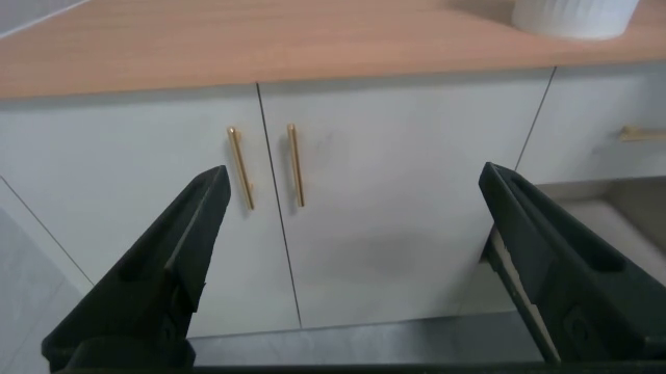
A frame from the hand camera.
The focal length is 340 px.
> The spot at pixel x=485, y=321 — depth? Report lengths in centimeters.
Approximately 96 centimeters.
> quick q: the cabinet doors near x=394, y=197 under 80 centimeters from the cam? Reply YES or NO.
YES.
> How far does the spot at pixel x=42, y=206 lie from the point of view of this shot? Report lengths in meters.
Approximately 0.52 meters.
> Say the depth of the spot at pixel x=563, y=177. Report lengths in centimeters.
Approximately 59 centimeters.
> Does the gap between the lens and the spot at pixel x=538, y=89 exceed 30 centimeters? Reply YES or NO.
YES.
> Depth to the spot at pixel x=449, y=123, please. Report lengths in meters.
Approximately 0.49 meters.
